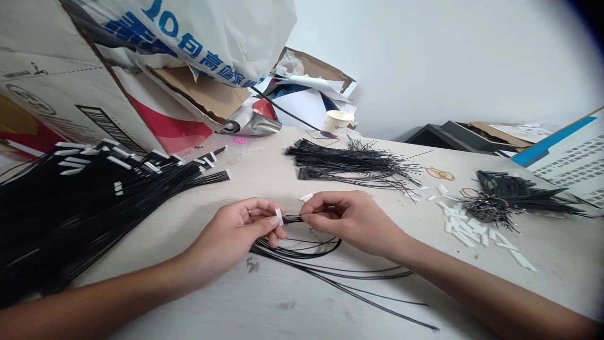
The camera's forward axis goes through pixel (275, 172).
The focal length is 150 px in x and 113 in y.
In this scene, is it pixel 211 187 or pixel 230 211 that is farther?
pixel 211 187

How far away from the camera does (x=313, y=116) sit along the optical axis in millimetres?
625

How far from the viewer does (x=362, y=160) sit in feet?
1.18

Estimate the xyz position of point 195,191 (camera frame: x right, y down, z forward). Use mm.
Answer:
(-135, 42, 256)

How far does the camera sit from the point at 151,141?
0.798ft

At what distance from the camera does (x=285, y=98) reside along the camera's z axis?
1.949 feet

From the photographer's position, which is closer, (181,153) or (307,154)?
(181,153)

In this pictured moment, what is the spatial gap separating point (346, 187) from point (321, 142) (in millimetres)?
196

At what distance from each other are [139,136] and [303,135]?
1.178 feet

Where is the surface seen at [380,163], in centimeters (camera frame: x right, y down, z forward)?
(24.5, -2.6, 35.5)

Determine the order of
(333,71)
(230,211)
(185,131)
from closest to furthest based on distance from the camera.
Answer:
(230,211), (185,131), (333,71)

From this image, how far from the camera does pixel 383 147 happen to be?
42.7 cm

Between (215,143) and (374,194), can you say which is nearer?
(374,194)

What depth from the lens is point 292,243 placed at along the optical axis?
208 mm

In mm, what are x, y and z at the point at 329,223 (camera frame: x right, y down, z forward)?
(56, 70, 159)

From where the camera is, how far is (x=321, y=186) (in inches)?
11.56

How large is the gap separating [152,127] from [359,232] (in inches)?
12.36

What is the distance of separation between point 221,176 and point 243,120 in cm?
22.1

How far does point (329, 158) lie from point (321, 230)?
0.24m

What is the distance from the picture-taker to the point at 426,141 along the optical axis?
3.258 feet

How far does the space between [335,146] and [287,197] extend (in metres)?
0.27

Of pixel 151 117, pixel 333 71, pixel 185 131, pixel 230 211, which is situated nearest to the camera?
pixel 230 211

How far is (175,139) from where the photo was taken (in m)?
0.27
